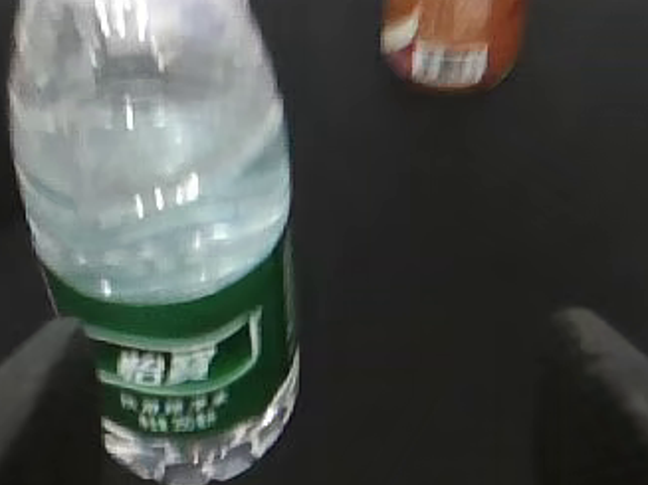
sideways alignment to the cestbon at pixel column 153, row 175: left by 2.8 cm
gripper advance needed to reach the cestbon at pixel column 153, row 175: 5.2 cm
